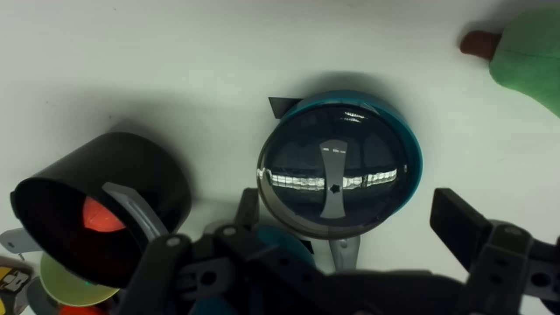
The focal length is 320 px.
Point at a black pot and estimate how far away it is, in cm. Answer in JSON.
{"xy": [119, 159], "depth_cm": 24.2}
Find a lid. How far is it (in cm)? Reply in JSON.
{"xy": [335, 182], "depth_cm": 22.2}
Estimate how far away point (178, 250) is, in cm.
10.4
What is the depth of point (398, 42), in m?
0.205
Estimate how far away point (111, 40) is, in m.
0.243
